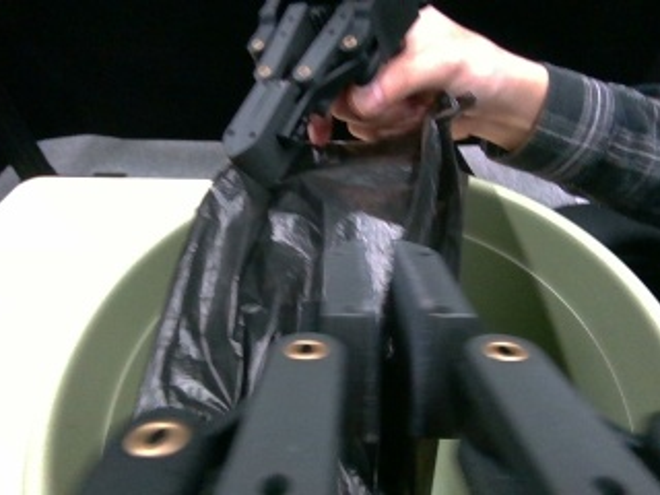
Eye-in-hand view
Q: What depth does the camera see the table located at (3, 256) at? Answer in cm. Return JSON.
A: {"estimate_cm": 49.8}
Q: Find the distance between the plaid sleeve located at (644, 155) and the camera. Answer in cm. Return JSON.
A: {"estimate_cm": 29.8}
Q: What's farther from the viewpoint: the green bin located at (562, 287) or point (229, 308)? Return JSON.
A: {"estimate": "green bin located at (562, 287)"}
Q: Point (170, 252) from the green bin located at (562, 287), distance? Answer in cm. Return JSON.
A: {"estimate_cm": 17.8}
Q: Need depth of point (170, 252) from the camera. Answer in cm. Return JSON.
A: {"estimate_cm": 20.6}
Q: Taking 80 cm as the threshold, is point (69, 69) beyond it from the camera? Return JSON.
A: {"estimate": true}
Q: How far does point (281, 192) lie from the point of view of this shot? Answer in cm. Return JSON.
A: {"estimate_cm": 18.0}
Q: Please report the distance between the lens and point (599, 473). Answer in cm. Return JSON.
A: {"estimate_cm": 4.8}
